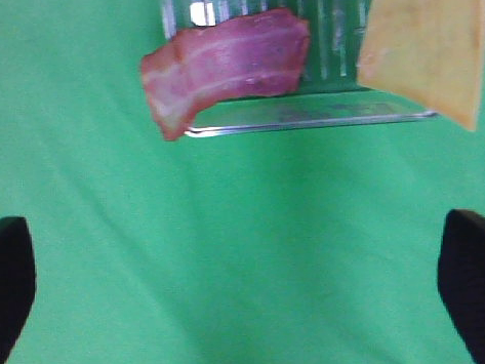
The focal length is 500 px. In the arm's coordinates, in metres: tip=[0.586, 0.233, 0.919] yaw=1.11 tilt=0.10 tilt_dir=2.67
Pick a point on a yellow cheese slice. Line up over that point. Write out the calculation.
Yellow cheese slice: at (428, 27)
Spot straight below the gripper: (230, 93)
Offset right in the image ≈ 0.095 m
Offset up in the image ≈ 0.043 m
Image right, in the arm's axes = (cos(yaw), sin(yaw)) = (cos(1.11), sin(1.11)) = (0.445, 0.896)
Image up, in the arm's axes = (-sin(yaw), cos(yaw)) = (-0.896, 0.445)
Move = offset right × image right + offset up × image up = 0.095 × (0.445, 0.896) + 0.043 × (-0.896, 0.445) = (0.004, 0.104) m
New position = tip + move = (0.586, 0.233) + (0.004, 0.104) = (0.590, 0.337) m
Length of the move = √(0.004² + 0.104²) = 0.104 m
Lined up already (within 0.02 m)? 0.104 ≥ 0.02, so no
